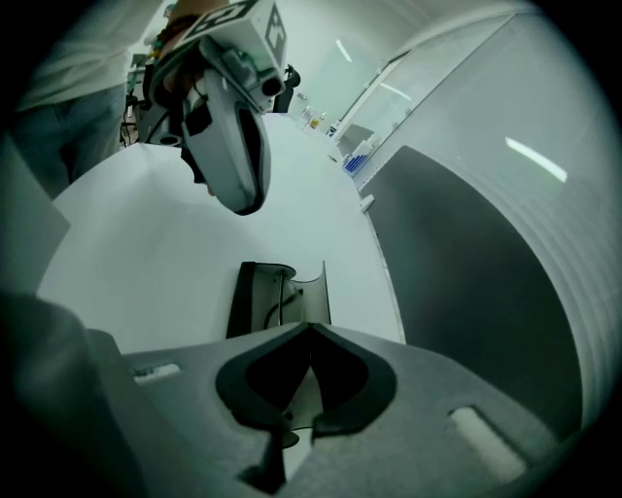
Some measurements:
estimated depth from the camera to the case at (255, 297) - 13.5 cm
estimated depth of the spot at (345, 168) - 66.1 cm
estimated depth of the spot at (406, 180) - 33.9 cm
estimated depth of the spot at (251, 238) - 17.9 cm
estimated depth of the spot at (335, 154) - 82.1 cm
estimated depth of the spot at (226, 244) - 15.7 cm
